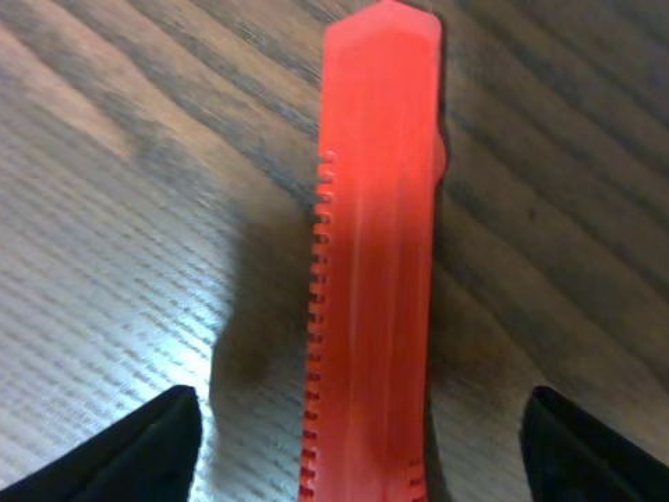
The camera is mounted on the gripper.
What's the depth to the spot at (216, 421)?
4.3in
Please report the distance between the lens and the spot at (173, 200).
4.1in
At what distance from the camera does the spot at (16, 386) appear?
4.4in
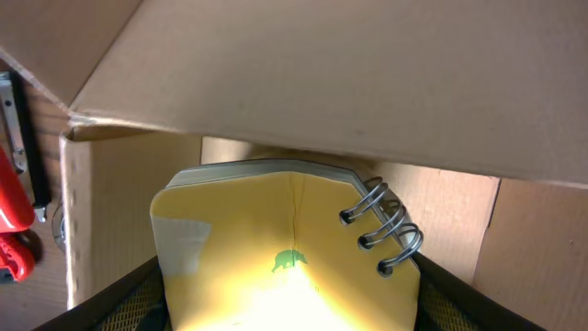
What's the depth to the spot at (55, 268)?
8.7in
Please report the distance between the lens and the spot at (102, 122).
3.6in
At what distance from the camera does the spot at (85, 135) appear?
3.8in
